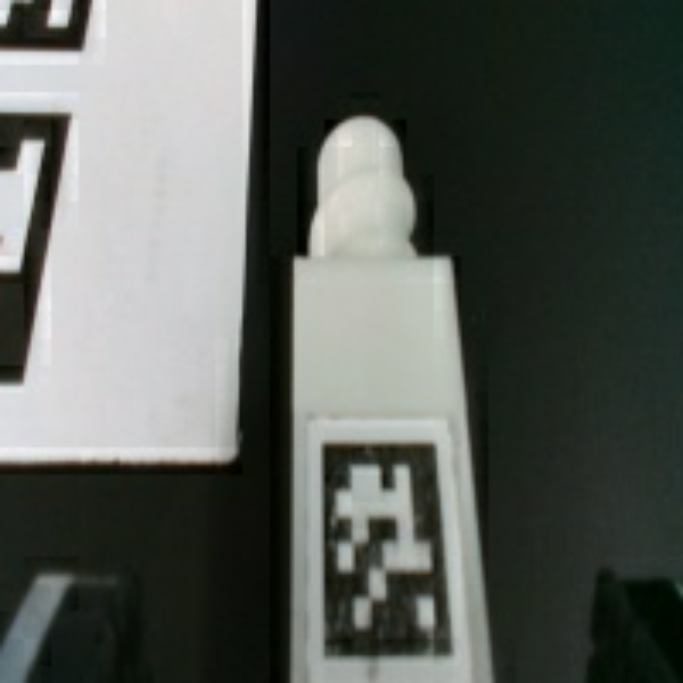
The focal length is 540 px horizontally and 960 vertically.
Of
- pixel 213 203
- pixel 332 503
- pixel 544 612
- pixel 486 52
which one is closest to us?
pixel 332 503

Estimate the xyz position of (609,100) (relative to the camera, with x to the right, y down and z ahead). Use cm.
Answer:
(8.0, -4.0, 16.3)

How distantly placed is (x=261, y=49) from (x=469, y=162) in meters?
0.064

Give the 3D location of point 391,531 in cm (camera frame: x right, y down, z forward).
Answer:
(0.8, 1.7, 8.7)

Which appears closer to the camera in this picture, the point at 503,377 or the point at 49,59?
the point at 503,377

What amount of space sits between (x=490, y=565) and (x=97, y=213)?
10.8cm

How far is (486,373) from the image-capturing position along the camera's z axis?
0.433ft

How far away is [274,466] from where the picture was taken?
122 mm

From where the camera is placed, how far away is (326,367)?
0.095 m

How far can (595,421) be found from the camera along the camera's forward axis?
13.0 centimetres

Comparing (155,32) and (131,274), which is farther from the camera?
(155,32)

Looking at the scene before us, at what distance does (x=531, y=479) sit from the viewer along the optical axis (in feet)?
0.408

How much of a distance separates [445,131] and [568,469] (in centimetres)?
6.2

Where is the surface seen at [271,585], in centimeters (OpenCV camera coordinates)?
(-1.5, 2.9, 11.4)

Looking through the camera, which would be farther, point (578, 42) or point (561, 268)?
point (578, 42)

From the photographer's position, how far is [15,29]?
0.514 feet

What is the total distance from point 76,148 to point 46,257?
0.021 meters

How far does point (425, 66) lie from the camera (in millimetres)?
163

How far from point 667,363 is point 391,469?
0.285 feet

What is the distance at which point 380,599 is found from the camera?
83 millimetres

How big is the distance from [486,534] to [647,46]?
0.365ft

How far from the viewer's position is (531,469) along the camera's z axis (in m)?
0.125

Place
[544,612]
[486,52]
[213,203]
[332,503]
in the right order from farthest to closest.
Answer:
[486,52] → [213,203] → [544,612] → [332,503]
